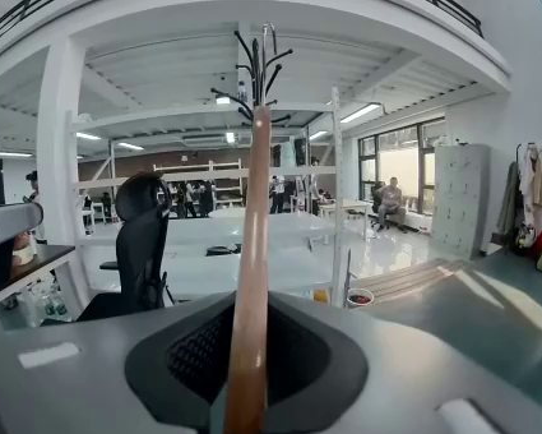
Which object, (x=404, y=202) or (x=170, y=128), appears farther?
(x=404, y=202)

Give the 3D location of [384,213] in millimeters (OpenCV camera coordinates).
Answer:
(2647, -38, 4187)

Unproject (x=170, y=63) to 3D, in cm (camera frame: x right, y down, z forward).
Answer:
(-120.1, -183.4, 171.9)

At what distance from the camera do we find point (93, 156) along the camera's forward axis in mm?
4096

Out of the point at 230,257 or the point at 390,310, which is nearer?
the point at 390,310

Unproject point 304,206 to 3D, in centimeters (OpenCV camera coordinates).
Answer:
(31.0, -9.9, 178.5)

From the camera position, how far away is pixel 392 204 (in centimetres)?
411.5

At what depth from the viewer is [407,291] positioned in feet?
5.724

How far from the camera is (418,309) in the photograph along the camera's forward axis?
4.511ft

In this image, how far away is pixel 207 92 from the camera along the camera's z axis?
8.746ft

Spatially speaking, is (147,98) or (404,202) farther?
(404,202)

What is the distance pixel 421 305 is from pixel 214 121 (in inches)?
92.01

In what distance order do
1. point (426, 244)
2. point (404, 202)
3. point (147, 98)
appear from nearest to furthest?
point (147, 98)
point (426, 244)
point (404, 202)

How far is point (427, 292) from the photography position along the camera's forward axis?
1563 millimetres

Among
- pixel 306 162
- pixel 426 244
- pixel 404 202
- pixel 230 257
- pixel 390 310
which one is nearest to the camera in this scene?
pixel 306 162

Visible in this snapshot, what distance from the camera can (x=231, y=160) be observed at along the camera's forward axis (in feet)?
15.508

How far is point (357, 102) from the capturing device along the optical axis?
9.970ft

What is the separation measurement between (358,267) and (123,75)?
421.9 cm

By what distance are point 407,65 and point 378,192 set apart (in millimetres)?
3109

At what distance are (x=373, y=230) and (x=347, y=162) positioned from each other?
1.942 m

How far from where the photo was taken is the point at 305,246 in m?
2.054

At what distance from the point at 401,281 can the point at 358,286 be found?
515 mm

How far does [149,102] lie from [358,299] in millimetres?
4197
